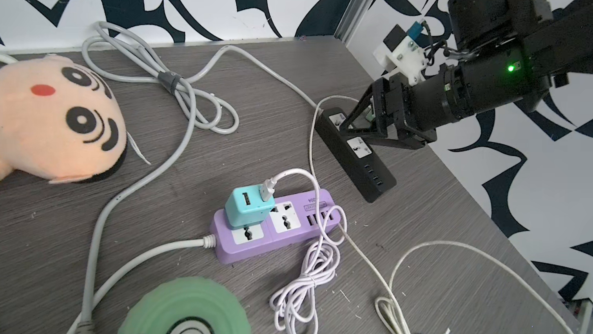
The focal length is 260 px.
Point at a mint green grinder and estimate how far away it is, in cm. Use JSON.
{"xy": [189, 315], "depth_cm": 15.3}
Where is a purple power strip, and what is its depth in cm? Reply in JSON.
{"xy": [288, 227], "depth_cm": 30.7}
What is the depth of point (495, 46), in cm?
25.9
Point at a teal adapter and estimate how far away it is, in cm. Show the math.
Pixel: (247, 210)
Edge pixels: (225, 210), (274, 200)
Size in pixels = sqrt((274 - 225)^2 + (210 - 200)^2) = 50 px
True size: about 5.0 cm
Distance = focal length * true size / size in pixels = 260 * 5.0 / 50 = 26.0 cm
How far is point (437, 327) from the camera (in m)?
0.349
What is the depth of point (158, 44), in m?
0.434
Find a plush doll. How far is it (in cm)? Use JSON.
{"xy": [37, 120], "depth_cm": 20.5}
